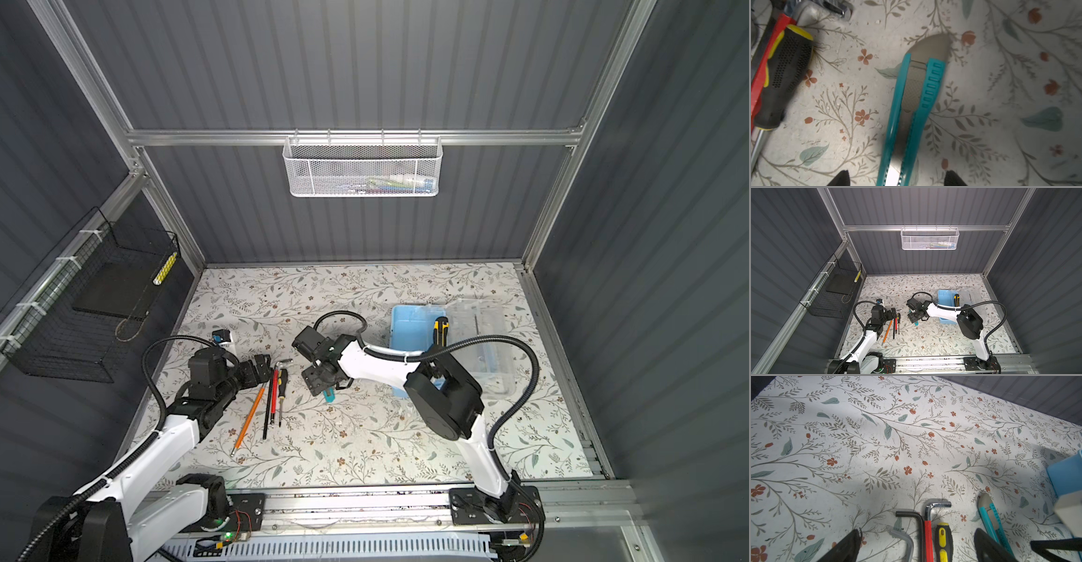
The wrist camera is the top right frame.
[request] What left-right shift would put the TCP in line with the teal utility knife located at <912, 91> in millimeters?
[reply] Right by 13mm
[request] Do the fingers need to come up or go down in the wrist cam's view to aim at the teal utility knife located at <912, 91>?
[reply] Up
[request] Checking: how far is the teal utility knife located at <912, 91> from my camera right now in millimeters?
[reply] ~105mm
